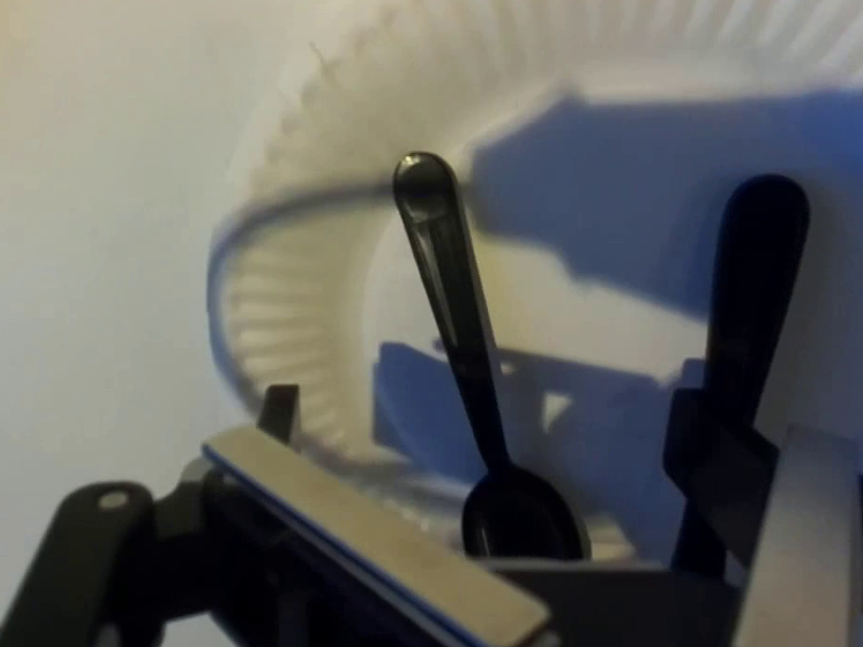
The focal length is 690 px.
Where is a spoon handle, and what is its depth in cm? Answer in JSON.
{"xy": [425, 201], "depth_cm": 18.6}
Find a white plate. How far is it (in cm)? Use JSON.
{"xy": [609, 92], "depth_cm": 16.9}
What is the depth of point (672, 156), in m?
0.171
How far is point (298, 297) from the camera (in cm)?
20.3
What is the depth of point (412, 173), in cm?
18.6
